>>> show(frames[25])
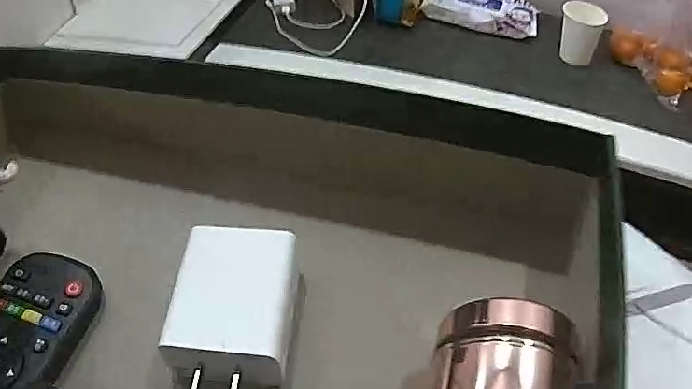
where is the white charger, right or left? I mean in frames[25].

left

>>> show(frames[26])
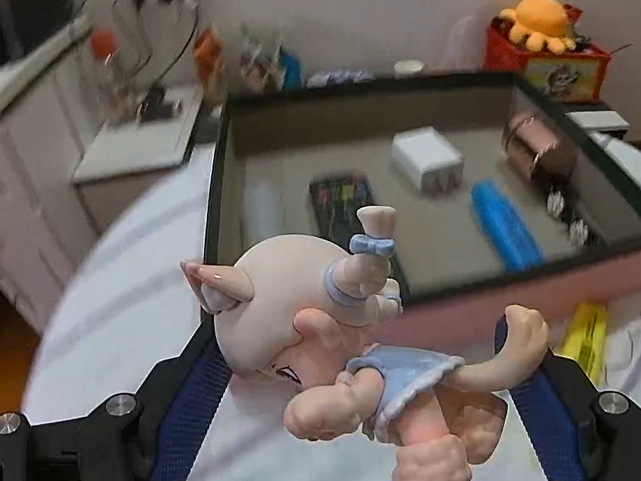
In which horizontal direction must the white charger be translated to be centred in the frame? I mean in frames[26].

left

